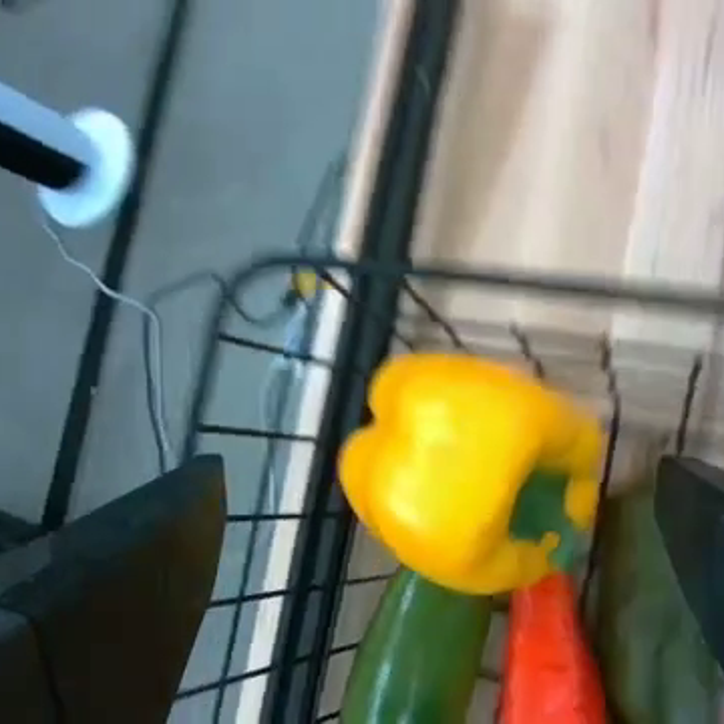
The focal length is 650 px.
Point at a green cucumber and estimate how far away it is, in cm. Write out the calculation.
Location: (413, 676)
Edges: (363, 642), (475, 675)
Span in the image = sqrt((475 - 363)^2 + (675 - 642)^2) = 117 px
True span ≈ 4.5 cm
Distance from the camera = focal length * true span / span in the image = 650 * 4.5 / 117 = 25.0 cm
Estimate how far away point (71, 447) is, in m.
1.501
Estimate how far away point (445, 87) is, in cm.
31.6
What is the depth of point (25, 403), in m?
1.580
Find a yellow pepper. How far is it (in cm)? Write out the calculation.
Location: (475, 429)
Edges: (365, 428), (590, 526)
Span in the image = sqrt((590 - 365)^2 + (526 - 428)^2) = 245 px
True span ≈ 8.1 cm
Distance from the camera = focal length * true span / span in the image = 650 * 8.1 / 245 = 21.5 cm
